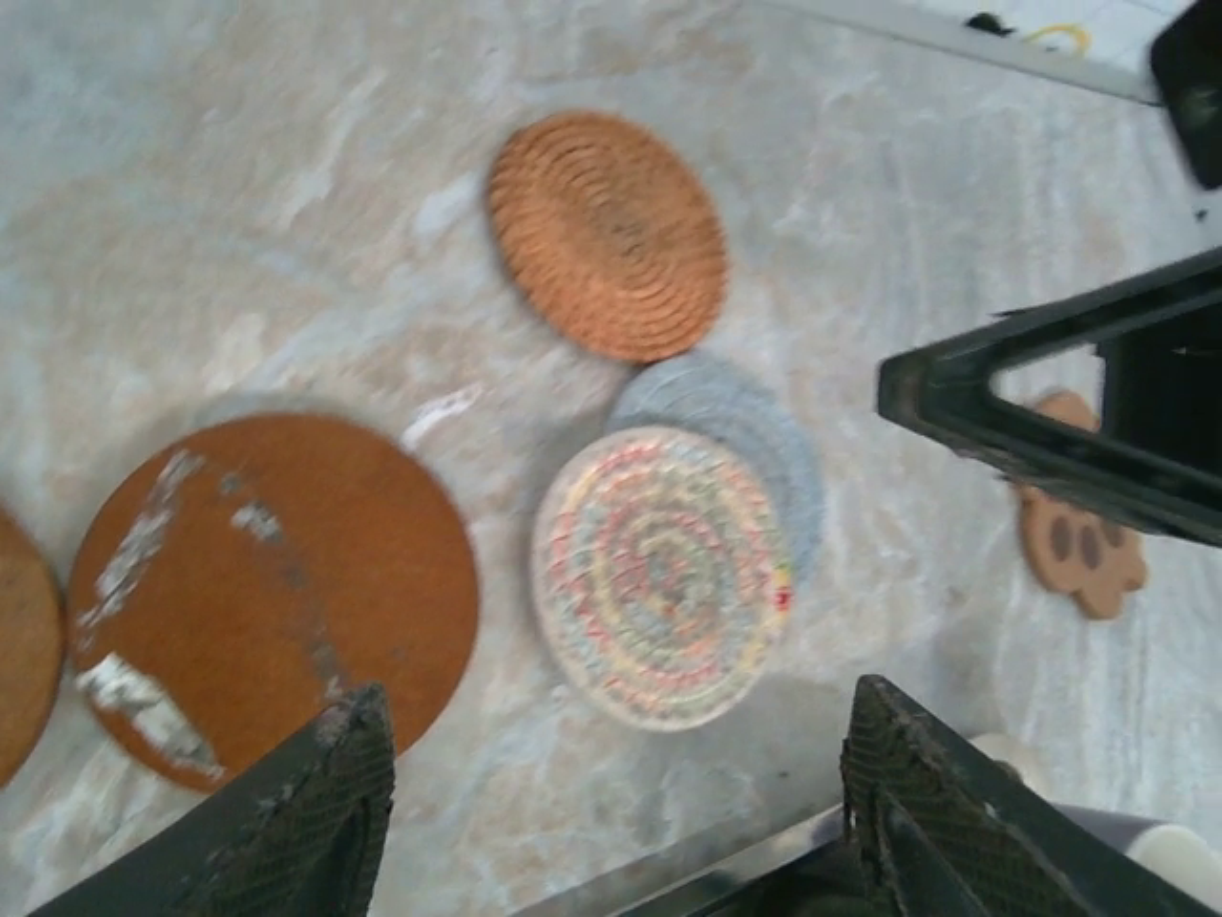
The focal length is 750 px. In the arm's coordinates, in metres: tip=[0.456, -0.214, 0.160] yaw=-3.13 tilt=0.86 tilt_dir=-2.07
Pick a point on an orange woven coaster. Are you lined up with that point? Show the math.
Orange woven coaster: at (608, 234)
Going straight down, the gripper lands at: (366, 680)
Offset right in the picture ≈ 0.081 m
Offset up in the picture ≈ 0.170 m
Picture right, in the arm's axes = (cos(yaw), sin(yaw)) = (cos(-3.13), sin(-3.13)) = (-1.000, -0.012)
Picture up, in the arm's axes = (-sin(yaw), cos(yaw)) = (0.012, -1.000)
Move = offset right · picture right + offset up · picture up = 0.081 · (-1.000, -0.012) + 0.170 · (0.012, -1.000) = (-0.079, -0.171) m
New position = tip + move = (0.456, -0.214) + (-0.079, -0.171) = (0.377, -0.385) m
Distance to move = √((-0.079)² + (-0.171)²) = 0.188 m
Lined up (within 0.02 m)? 0.188 ≥ 0.02, so no
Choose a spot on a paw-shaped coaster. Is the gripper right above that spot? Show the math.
Paw-shaped coaster: at (1079, 545)
Going straight down, the gripper lands at: (366, 680)
Offset right in the picture ≈ 0.369 m
Offset up in the picture ≈ 0.060 m
Picture right, in the arm's axes = (cos(yaw), sin(yaw)) = (cos(-3.13), sin(-3.13)) = (-1.000, -0.012)
Picture up, in the arm's axes = (-sin(yaw), cos(yaw)) = (0.012, -1.000)
Move = offset right · picture right + offset up · picture up = 0.369 · (-1.000, -0.012) + 0.060 · (0.012, -1.000) = (-0.368, -0.064) m
New position = tip + move = (0.456, -0.214) + (-0.368, -0.064) = (0.088, -0.278) m
Distance to move = √((-0.368)² + (-0.064)²) = 0.374 m
Lined up (within 0.02 m)? 0.374 ≥ 0.02, so no
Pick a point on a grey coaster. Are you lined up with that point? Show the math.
Grey coaster: at (764, 430)
Going straight down, the gripper lands at: (366, 680)
Offset right in the picture ≈ 0.155 m
Offset up in the picture ≈ 0.097 m
Picture right, in the arm's axes = (cos(yaw), sin(yaw)) = (cos(-3.13), sin(-3.13)) = (-1.000, -0.012)
Picture up, in the arm's axes = (-sin(yaw), cos(yaw)) = (0.012, -1.000)
Move = offset right · picture right + offset up · picture up = 0.155 · (-1.000, -0.012) + 0.097 · (0.012, -1.000) = (-0.154, -0.099) m
New position = tip + move = (0.456, -0.214) + (-0.154, -0.099) = (0.302, -0.313) m
Distance to move = √((-0.154)² + (-0.099)²) = 0.183 m
Lined up (within 0.02 m)? 0.183 ≥ 0.02, so no
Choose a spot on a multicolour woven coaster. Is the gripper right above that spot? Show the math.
Multicolour woven coaster: at (659, 574)
Going straight down, the gripper lands at: (366, 680)
Offset right in the picture ≈ 0.099 m
Offset up in the picture ≈ 0.036 m
Picture right, in the arm's axes = (cos(yaw), sin(yaw)) = (cos(-3.13), sin(-3.13)) = (-1.000, -0.012)
Picture up, in the arm's axes = (-sin(yaw), cos(yaw)) = (0.012, -1.000)
Move = offset right · picture right + offset up · picture up = 0.099 · (-1.000, -0.012) + 0.036 · (0.012, -1.000) = (-0.099, -0.037) m
New position = tip + move = (0.456, -0.214) + (-0.099, -0.037) = (0.357, -0.251) m
Distance to move = √((-0.099)² + (-0.037)²) = 0.106 m
Lined up (within 0.02 m)? 0.106 ≥ 0.02, so no
